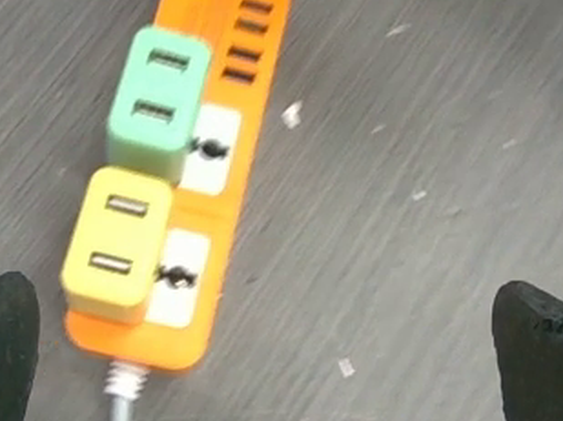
After a horizontal flip (left swapped with right), which half of the image would the green plug at (x=155, y=104) be in, left or right?
right
If I tell a helper to swap the yellow plug at (x=124, y=214) with the orange power strip, in which direction would they carry the yellow plug at (x=124, y=214) across the image, left or right?
right
If the yellow plug at (x=124, y=214) were in the middle of the frame, which direction, right or left, would the camera turn to put the orange power strip there instead?
right
